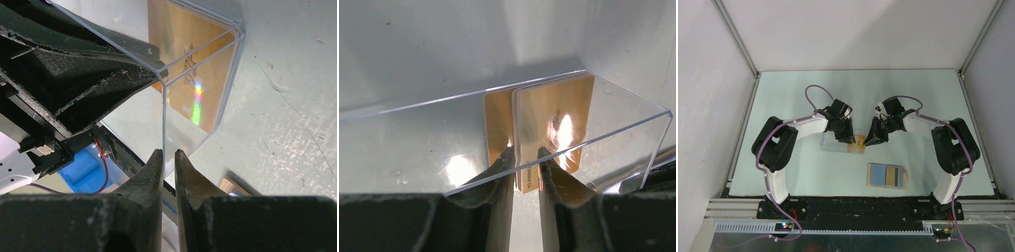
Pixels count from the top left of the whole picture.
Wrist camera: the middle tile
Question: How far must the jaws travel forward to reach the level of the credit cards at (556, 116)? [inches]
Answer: 0.8 in from the fingertips.

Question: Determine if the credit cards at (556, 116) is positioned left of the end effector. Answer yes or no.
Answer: No.

